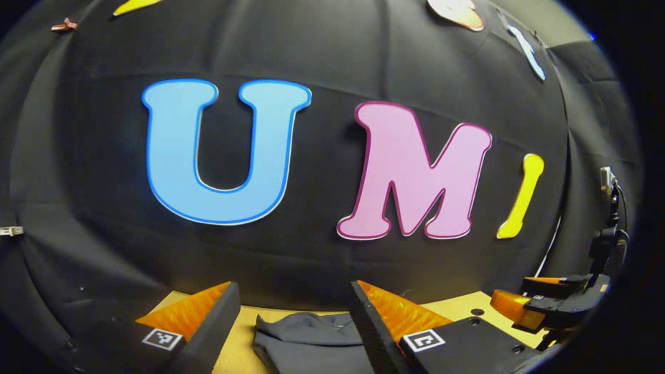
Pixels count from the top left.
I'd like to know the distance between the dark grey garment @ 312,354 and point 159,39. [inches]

34.8 inches

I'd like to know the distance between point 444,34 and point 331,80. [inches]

14.8 inches

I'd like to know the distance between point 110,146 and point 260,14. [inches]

18.4 inches

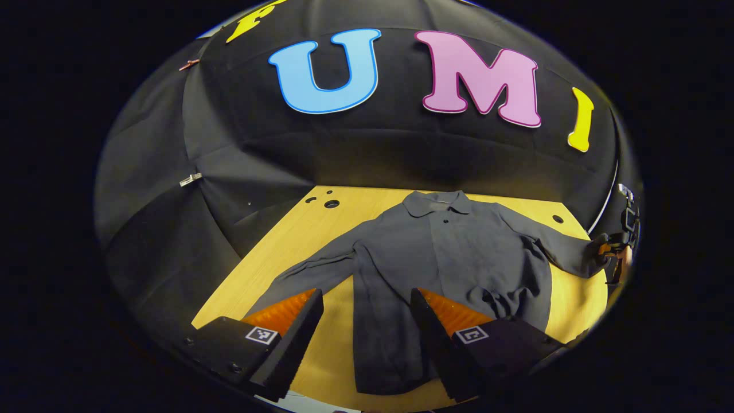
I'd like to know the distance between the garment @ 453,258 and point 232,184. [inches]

32.4 inches

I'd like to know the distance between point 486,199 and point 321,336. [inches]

24.7 inches

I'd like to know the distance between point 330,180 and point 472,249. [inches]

21.7 inches

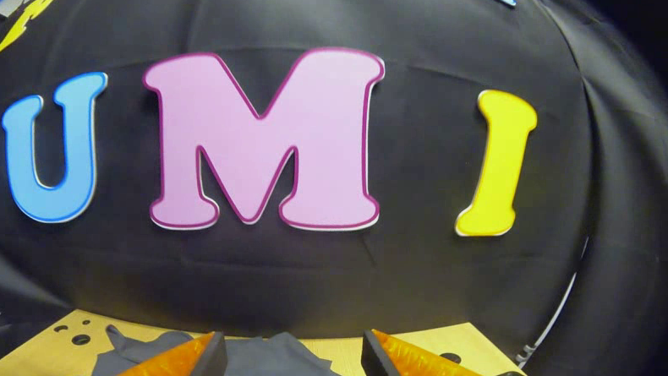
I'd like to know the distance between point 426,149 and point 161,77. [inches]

16.4 inches

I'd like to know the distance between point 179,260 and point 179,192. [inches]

5.6 inches

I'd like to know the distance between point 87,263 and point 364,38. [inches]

27.0 inches

